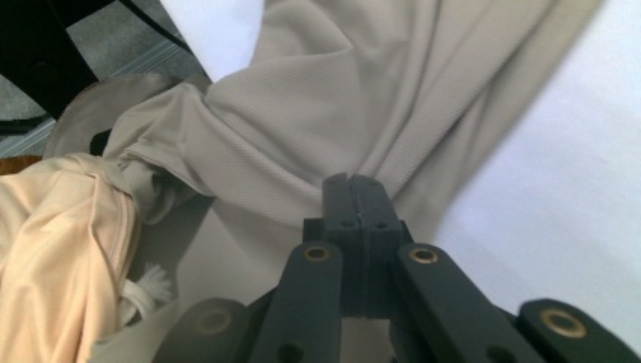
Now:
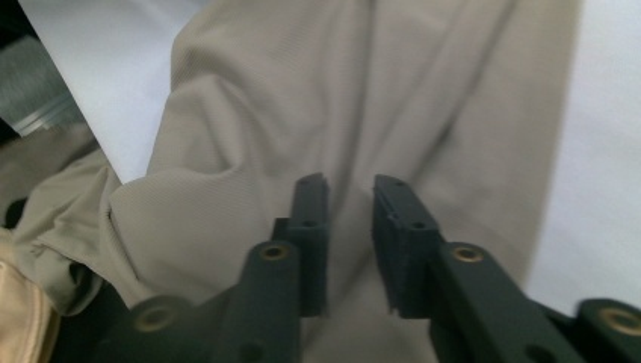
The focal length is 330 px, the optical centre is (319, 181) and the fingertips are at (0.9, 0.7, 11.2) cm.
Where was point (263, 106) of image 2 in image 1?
[355, 18]
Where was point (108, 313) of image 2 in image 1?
[182, 221]
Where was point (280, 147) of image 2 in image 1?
[369, 54]
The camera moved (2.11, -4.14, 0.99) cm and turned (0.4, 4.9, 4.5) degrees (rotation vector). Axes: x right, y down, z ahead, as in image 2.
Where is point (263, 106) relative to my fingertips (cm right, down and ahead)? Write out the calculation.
Match in image 1: (355, 18)
Lens distortion: small
With the camera's turn undone = (355, 18) rotated by (-0.4, -4.9, -4.5) degrees = (314, 20)
Disparity in y = 20 - 106 = -86 px
Pixels from centre = 20 - 181 = -161 px
Depth = (focal length * move down - pixels from centre * move ahead) / disparity = (330 * (-4.14) - (-161) * 0.99) / (-86) = (-1366.2 - (-159.39)) / (-86) = -1206.81 / (-86) = 14.0 cm
Right of the camera = (x - centre x) * depth / focal length = (263 - 319) * 14.0 / 330 = -2.4 cm
Down from the camera = (y - centre y) * depth / focal length = (106 - 181) * 14.0 / 330 = -3.2 cm
Offset = (right, down, depth) - fingertips = (-2.4, -3.2, 14.0) - (0.9, 0.7, 11.2) = (-3.3, -3.9, 2.8) cm
If I closed now, would that point be between the fingertips? no
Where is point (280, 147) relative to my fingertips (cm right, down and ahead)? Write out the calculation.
Match in image 1: (369, 54)
Lens distortion: small
With the camera's turn undone = (369, 54) rotated by (-0.4, -4.9, -4.5) degrees = (330, 55)
Disparity in y = 55 - 147 = -92 px
Pixels from centre = 55 - 181 = -126 px
Depth = (focal length * move down - pixels from centre * move ahead) / disparity = (330 * (-4.14) - (-126) * 0.99) / (-92) = (-1366.2 - (-124.74)) / (-92) = -1241.46 / (-92) = 13.5 cm
Right of the camera = (x - centre x) * depth / focal length = (280 - 319) * 13.5 / 330 = -1.6 cm
Down from the camera = (y - centre y) * depth / focal length = (147 - 181) * 13.5 / 330 = -1.4 cm
Offset = (right, down, depth) - fingertips = (-1.6, -1.4, 13.5) - (0.9, 0.7, 11.2) = (-2.5, -2.1, 2.3) cm
If I closed now, would that point be between the fingertips? no
